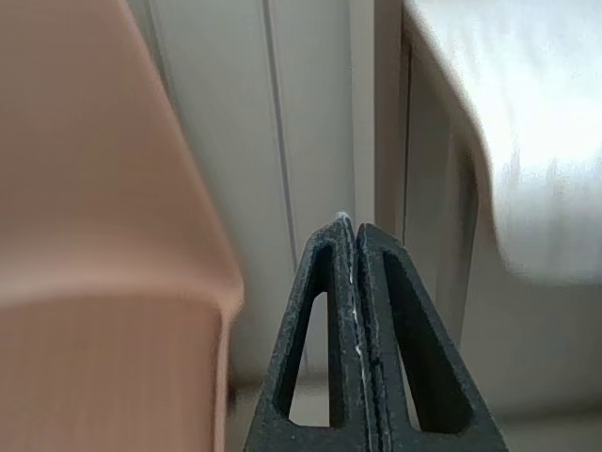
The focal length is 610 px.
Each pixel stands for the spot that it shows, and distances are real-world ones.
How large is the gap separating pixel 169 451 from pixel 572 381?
0.699 meters

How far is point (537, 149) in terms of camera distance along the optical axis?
11.11 inches

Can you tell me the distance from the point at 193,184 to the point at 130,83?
122 millimetres

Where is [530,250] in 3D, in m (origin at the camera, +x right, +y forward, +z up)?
(0.114, 0.307, -0.013)

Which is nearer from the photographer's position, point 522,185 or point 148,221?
point 522,185

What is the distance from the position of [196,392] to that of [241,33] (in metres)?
0.360

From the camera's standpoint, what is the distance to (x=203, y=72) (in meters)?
0.656

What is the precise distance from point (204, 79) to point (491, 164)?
43.9 centimetres

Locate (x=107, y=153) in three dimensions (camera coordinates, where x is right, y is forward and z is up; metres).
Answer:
(-0.196, 0.627, 0.072)

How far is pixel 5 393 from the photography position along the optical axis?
0.578 m

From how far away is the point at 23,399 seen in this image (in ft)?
1.875

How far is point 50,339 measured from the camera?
24.91 inches

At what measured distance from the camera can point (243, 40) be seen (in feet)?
2.082

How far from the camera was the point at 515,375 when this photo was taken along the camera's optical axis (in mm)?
943

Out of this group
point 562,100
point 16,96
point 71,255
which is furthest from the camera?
point 71,255

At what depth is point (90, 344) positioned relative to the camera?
0.628 metres

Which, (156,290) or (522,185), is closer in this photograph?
(522,185)

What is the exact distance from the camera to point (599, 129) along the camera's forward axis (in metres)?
0.276

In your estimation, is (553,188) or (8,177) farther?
(8,177)

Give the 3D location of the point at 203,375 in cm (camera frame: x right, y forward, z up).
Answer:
(-9.9, 61.5, -15.2)

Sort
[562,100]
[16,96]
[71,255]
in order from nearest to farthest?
1. [562,100]
2. [16,96]
3. [71,255]

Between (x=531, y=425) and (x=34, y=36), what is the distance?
949 mm

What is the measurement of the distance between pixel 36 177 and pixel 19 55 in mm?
132
